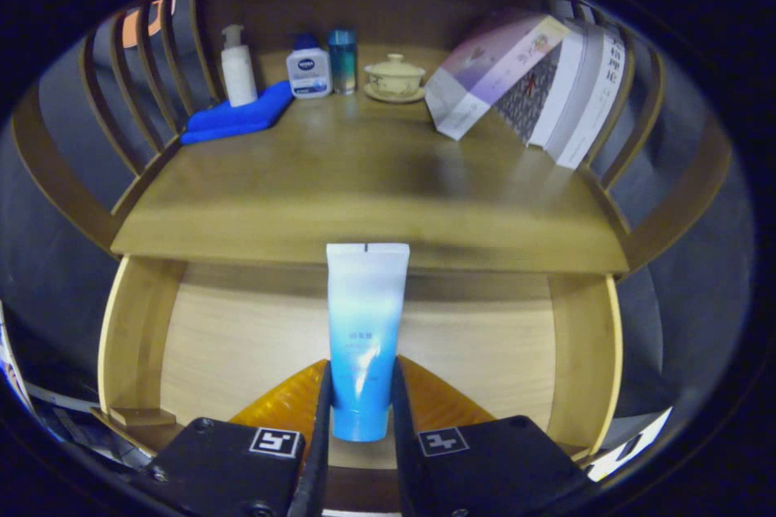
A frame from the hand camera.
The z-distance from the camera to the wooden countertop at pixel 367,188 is 0.208 m.
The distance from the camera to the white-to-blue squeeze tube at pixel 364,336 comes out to 0.116 m.
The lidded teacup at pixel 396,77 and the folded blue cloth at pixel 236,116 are 0.209 m apart.
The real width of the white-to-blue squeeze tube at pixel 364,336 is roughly 0.032 m.
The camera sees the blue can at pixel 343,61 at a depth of 0.270 m.
